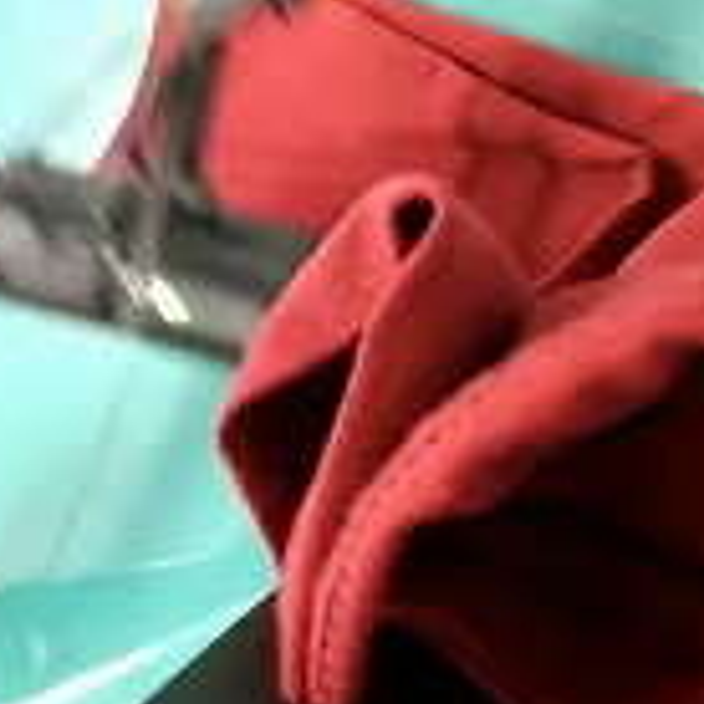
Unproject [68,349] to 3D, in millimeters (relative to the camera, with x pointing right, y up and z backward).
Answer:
(-153, 2, -623)

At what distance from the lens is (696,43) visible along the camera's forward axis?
43.3 cm

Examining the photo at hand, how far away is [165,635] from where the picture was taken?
1.877ft

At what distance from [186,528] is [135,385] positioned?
0.080 metres

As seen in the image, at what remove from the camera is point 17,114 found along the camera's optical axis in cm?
63.6

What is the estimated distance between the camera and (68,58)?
0.614 metres

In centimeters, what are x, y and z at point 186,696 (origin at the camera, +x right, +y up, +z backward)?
(-1.8, -3.7, -12.3)

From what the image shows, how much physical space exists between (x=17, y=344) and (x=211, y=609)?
0.201 meters

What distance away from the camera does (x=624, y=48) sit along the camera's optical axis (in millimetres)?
448

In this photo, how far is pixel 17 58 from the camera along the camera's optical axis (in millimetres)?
640

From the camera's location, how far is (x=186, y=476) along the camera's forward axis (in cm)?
56.8

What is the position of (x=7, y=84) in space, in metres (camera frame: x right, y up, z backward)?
(-0.190, 0.148, -0.643)

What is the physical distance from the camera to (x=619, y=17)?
1.475ft

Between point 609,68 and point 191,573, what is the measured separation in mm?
297

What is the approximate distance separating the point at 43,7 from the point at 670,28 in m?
0.345

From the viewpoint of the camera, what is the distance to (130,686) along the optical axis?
0.586 meters
